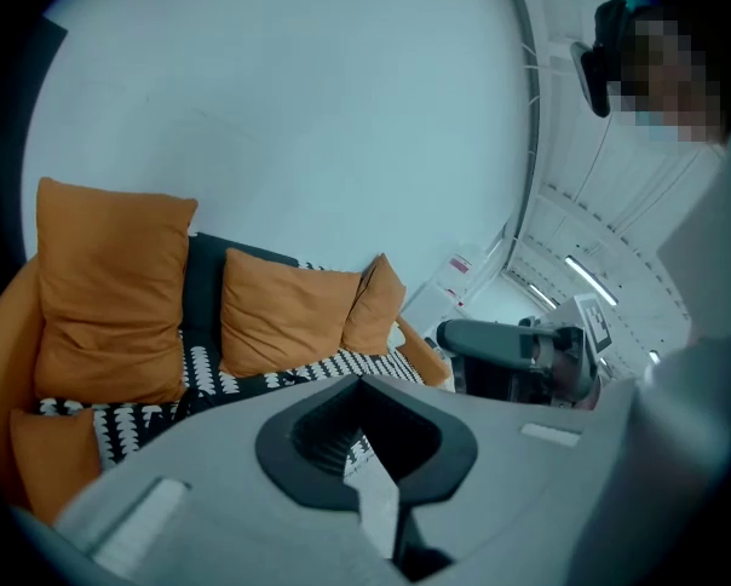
Work out how far pixel (432, 216) is from the camera's viewpoint. (in cm) Return JSON. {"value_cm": 102.3}
Along the viewing direction, how far away is pixel (201, 177) (cm)? Return JSON. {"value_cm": 31.0}
What's the depth to pixel (247, 326) (cm)? Return JSON. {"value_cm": 44.9}
